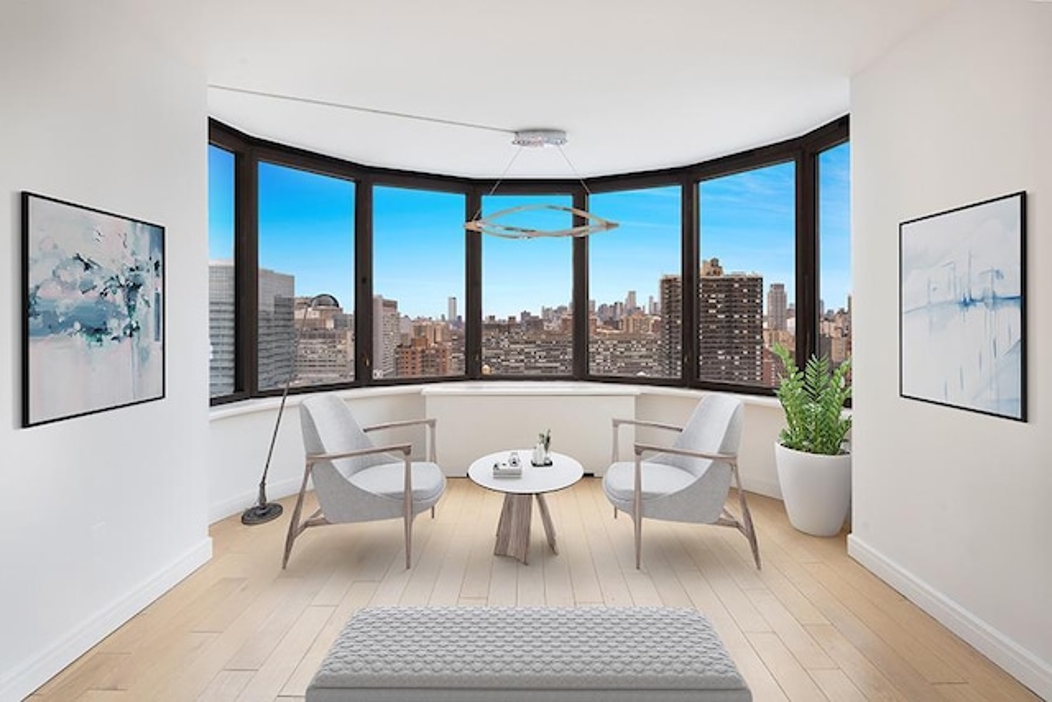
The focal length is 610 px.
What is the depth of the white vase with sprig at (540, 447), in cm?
385.7
